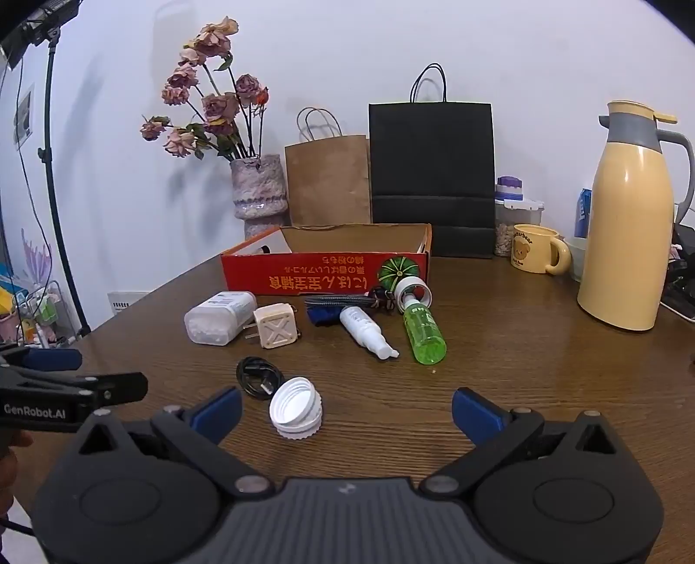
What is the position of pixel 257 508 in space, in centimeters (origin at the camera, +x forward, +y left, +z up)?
(4.7, 1.6, -3.4)

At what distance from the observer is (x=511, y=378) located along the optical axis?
27.5 cm

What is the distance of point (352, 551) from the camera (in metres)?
0.039

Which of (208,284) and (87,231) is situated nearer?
(208,284)

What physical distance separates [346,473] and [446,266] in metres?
0.472

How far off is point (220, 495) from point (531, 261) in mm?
612

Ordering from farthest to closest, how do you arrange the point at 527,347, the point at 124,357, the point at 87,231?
the point at 87,231 → the point at 124,357 → the point at 527,347

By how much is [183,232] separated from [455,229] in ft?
2.669

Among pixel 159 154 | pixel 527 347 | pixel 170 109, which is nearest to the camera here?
pixel 527 347

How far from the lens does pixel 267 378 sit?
28.0cm

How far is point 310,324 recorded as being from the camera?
40.4cm

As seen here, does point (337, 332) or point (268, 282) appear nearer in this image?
point (337, 332)

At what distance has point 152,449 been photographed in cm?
7.0

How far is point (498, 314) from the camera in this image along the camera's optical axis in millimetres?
397

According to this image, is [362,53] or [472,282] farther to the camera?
[362,53]

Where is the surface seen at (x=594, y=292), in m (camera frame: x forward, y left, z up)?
(0.353, -0.341, 0.030)

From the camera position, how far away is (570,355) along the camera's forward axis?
0.965ft

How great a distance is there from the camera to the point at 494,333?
0.354 meters

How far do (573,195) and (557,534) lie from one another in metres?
0.833

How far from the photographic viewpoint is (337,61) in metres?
0.602

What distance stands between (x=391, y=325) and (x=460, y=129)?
0.432 metres

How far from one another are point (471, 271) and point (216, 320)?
43.5 cm

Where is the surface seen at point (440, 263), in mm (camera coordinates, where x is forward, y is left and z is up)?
(604, -176, 96)
